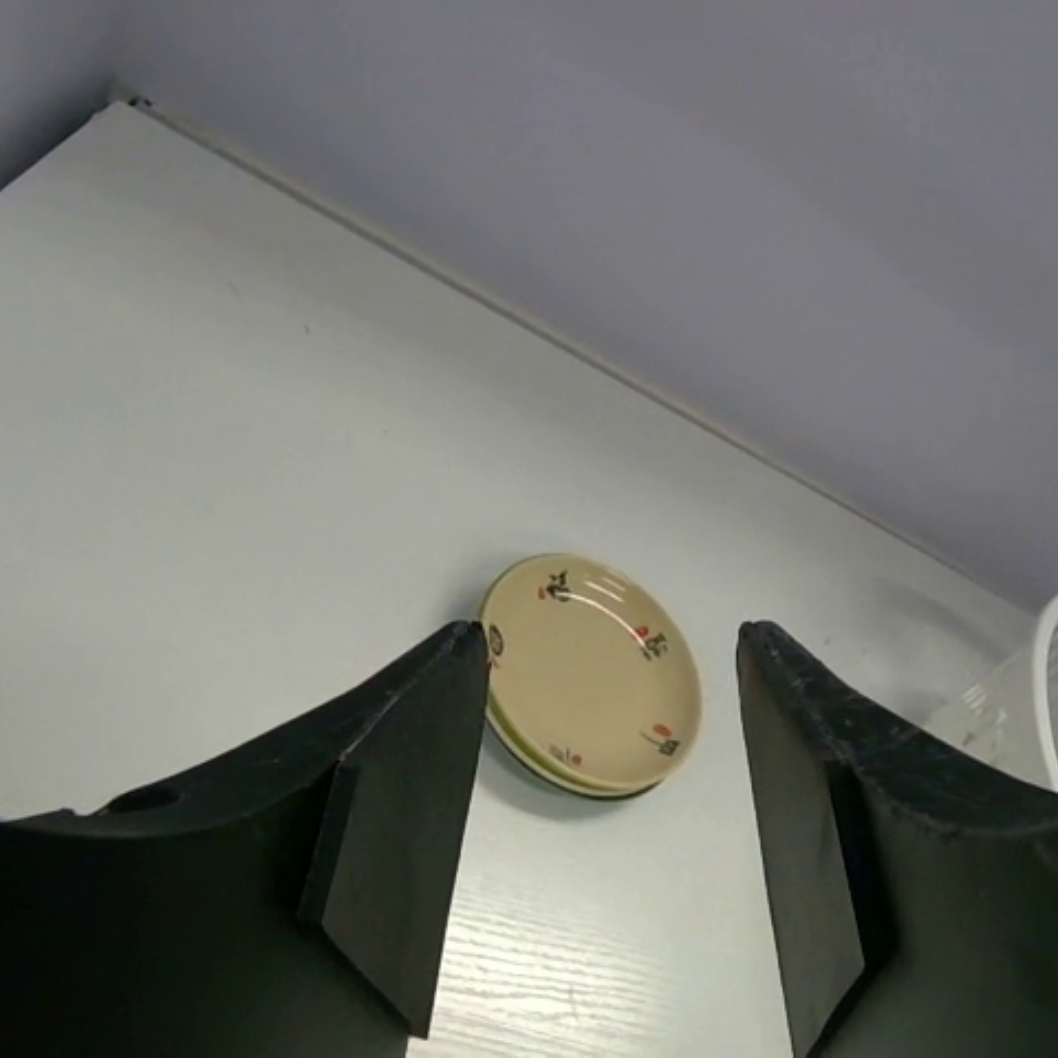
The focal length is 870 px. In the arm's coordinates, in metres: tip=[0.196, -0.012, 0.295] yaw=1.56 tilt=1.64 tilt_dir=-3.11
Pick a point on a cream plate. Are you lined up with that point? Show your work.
Cream plate: pixel (596, 684)
Going straight down, the gripper lands at: (215, 1028)
Gap right in the picture ≈ 0.153 m
Gap up in the picture ≈ 0.206 m
Picture right, in the arm's axes = (cos(yaw), sin(yaw)) = (cos(1.56), sin(1.56)) = (0.011, 1.000)
Picture up, in the arm's axes = (-sin(yaw), cos(yaw)) = (-1.000, 0.011)
Move = gap right × picture right + gap up × picture up = 0.153 × (0.011, 1.000) + 0.206 × (-1.000, 0.011) = (-0.204, 0.155) m
New position = tip + move = (0.196, -0.012) + (-0.204, 0.155) = (-0.008, 0.143) m
Length of the move = √((-0.204)² + 0.155²) = 0.256 m
Lined up (within 0.02 m)? 0.256 ≥ 0.02, so no
